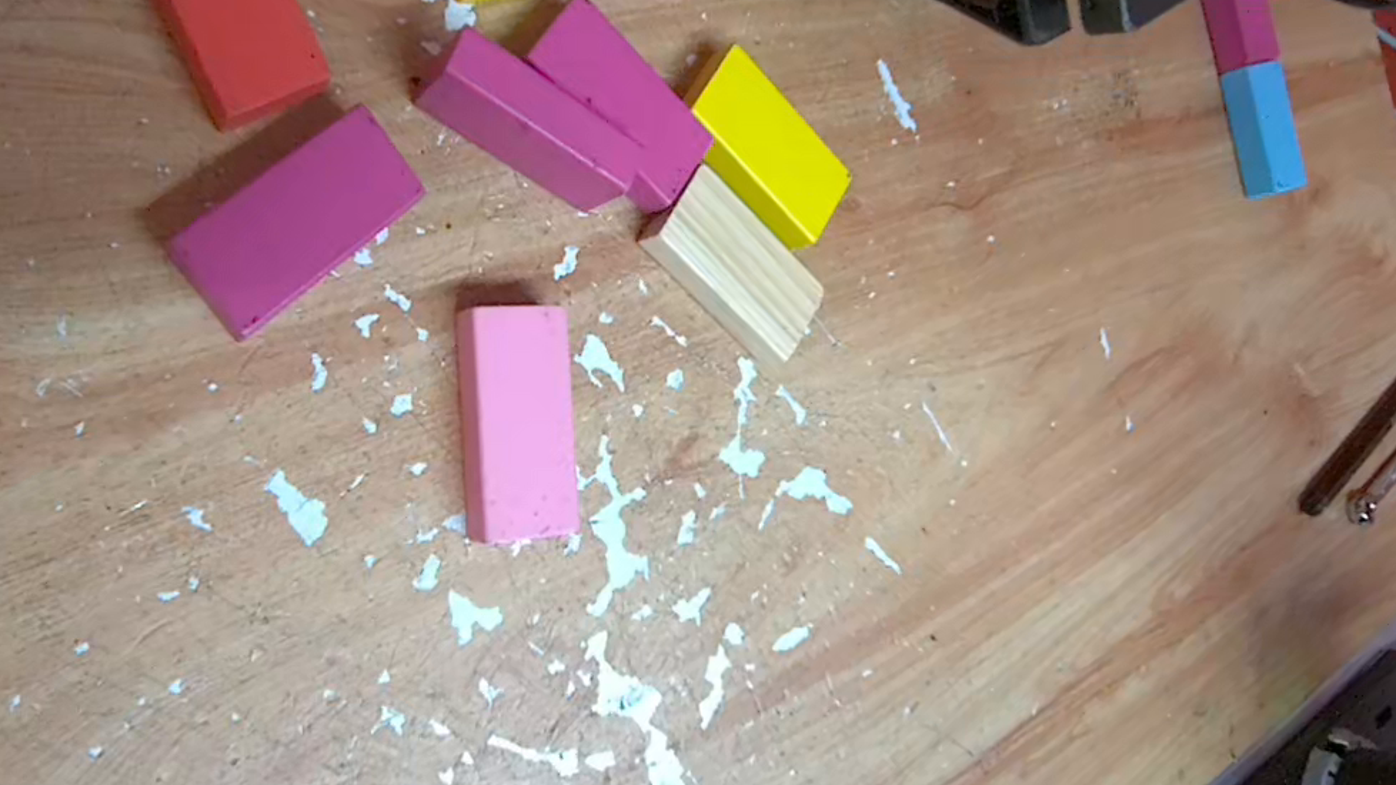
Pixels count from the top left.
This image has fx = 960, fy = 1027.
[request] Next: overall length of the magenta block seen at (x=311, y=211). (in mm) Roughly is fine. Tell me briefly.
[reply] close to 60 mm
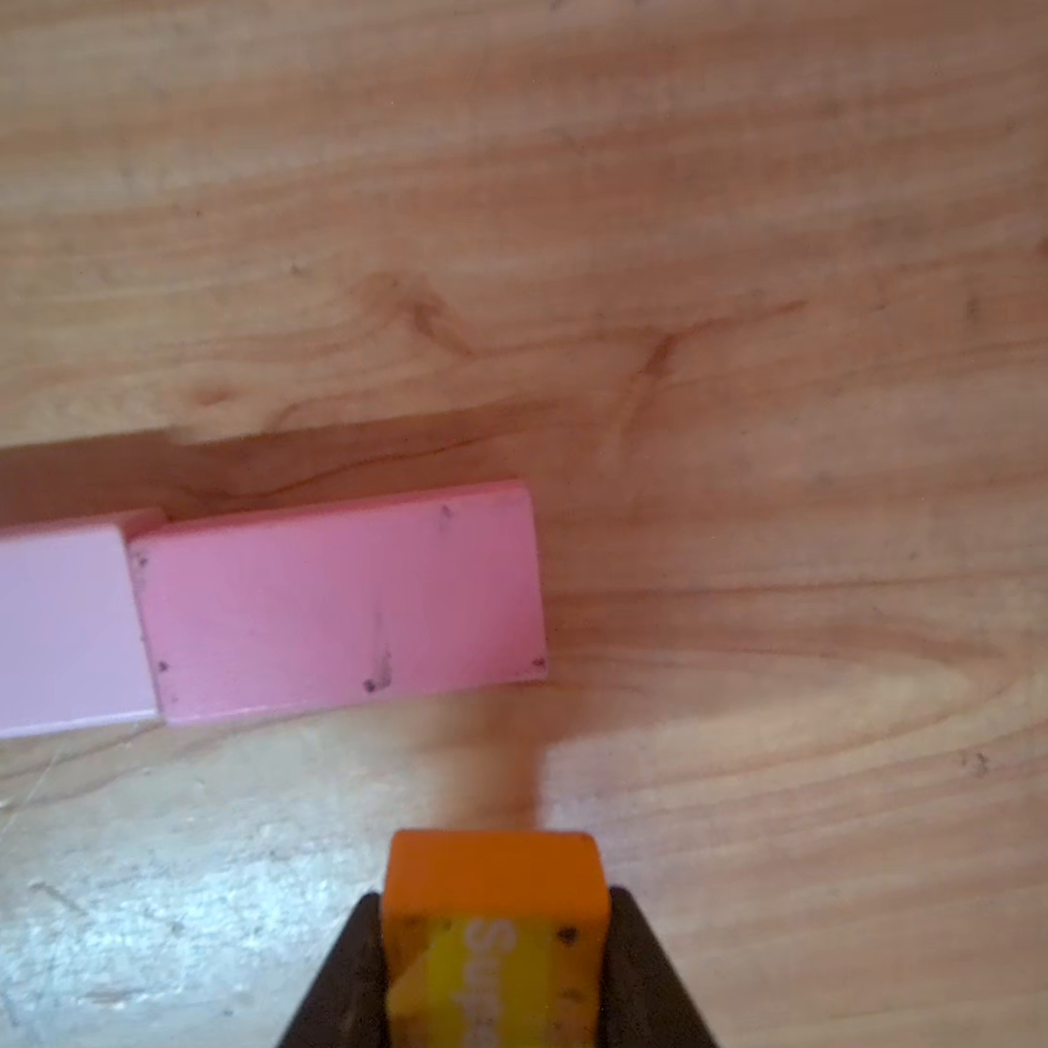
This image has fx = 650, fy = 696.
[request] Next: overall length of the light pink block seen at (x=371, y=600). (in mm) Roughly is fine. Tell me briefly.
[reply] close to 60 mm
